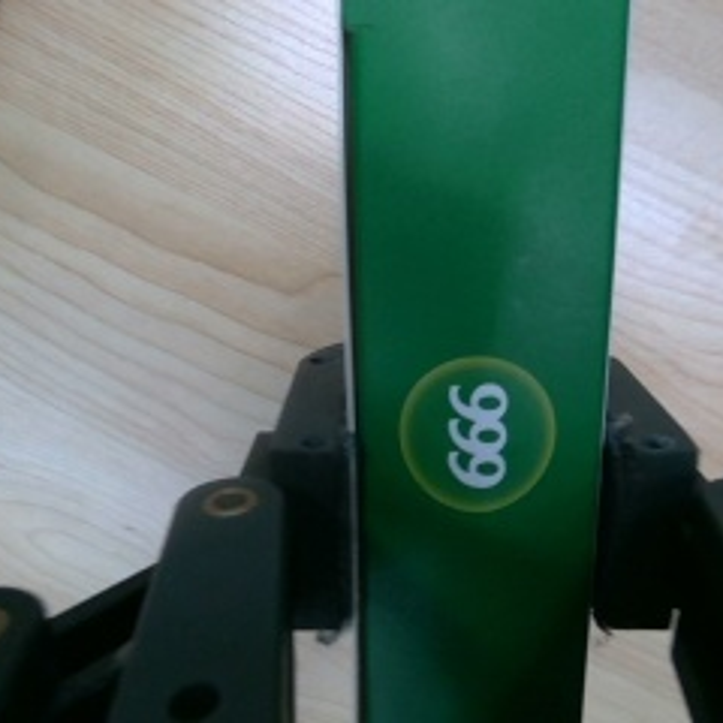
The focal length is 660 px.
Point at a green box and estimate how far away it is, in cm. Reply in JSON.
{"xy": [486, 79], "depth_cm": 6.9}
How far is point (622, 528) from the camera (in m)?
0.078
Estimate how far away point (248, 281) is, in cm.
20.8
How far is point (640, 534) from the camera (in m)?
0.078
